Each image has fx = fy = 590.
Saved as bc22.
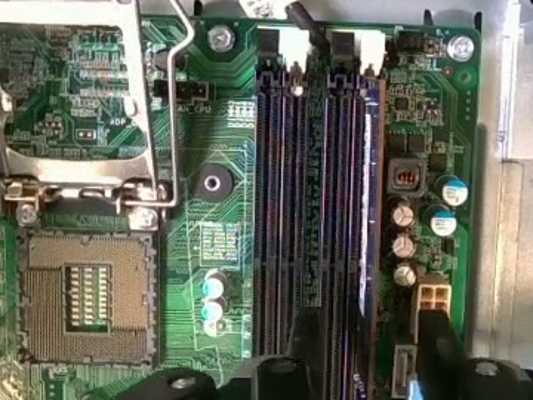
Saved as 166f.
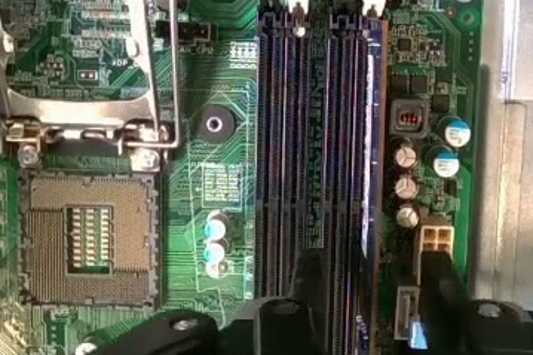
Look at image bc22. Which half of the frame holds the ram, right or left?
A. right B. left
A.
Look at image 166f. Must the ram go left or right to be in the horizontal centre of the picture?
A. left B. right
A.
